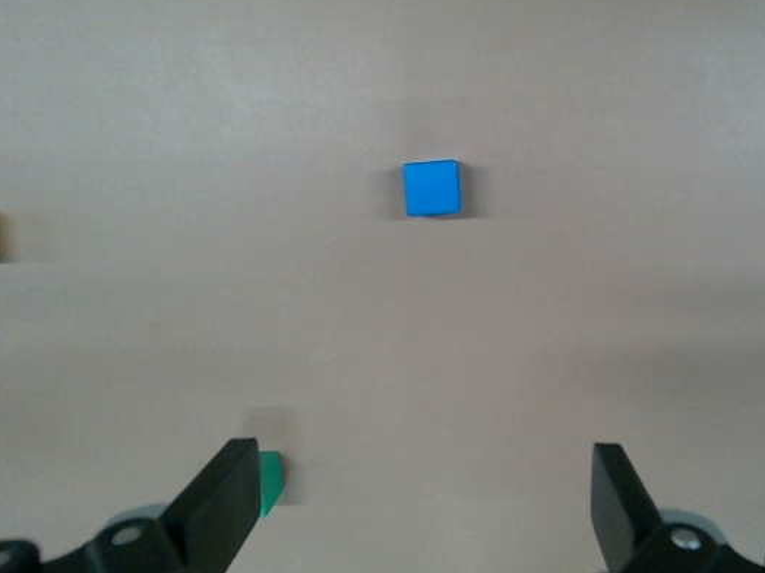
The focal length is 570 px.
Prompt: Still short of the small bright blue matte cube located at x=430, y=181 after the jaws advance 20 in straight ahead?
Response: no

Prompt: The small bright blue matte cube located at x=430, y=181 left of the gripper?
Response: yes

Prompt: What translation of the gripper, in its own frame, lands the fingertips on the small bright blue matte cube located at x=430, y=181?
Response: 0.8 in to the left, then 3.2 in up, then 14.7 in forward

